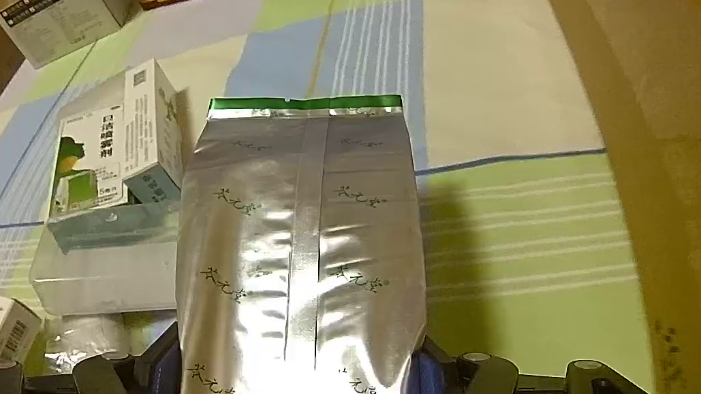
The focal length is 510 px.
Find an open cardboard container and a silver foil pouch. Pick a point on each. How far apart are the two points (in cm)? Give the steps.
Open cardboard container: at (657, 122), depth ~ 13.5 cm
Silver foil pouch: at (303, 258), depth ~ 12.7 cm
Gap in the image plane ~ 12.4 cm
Depth gap = 13.5 - 12.7 = 0.8 cm
Straight-line distance = sqrt(gap in the image plane**2 + depth gap**2) = sqrt(12.4**2 + 0.8**2) = 12.4 cm
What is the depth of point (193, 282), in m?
0.128
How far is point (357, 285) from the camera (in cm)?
12.1
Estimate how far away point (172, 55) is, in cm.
43.1
